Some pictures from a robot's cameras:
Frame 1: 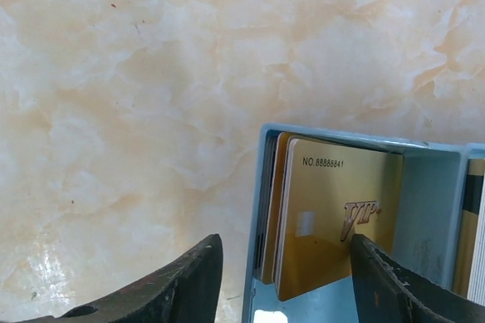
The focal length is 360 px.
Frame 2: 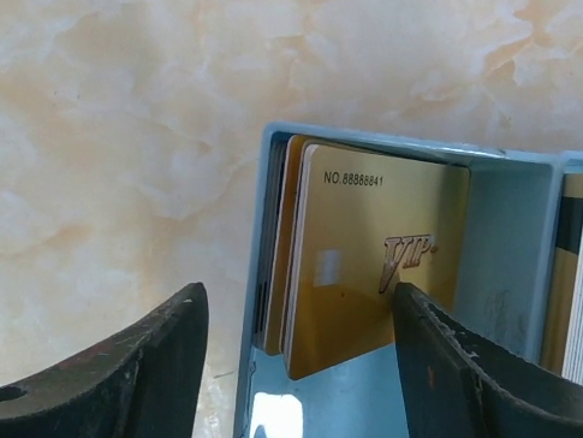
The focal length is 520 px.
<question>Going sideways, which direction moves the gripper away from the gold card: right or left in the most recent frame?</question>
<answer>left</answer>
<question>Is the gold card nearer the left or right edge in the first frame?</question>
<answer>right</answer>
